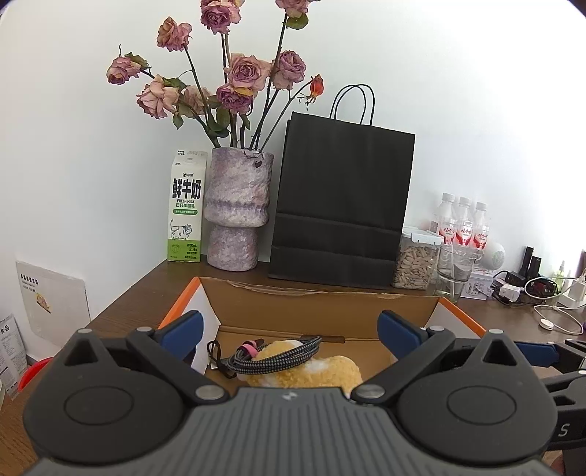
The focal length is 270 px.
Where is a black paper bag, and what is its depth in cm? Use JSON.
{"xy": [344, 174], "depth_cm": 50.2}
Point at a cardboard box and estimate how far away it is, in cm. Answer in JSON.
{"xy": [249, 311], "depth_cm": 32.4}
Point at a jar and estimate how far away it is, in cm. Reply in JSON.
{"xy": [420, 246], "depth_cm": 53.3}
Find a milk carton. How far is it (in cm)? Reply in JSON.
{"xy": [188, 169], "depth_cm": 50.4}
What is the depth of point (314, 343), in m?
0.223
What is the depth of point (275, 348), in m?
0.227
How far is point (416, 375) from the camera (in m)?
0.065
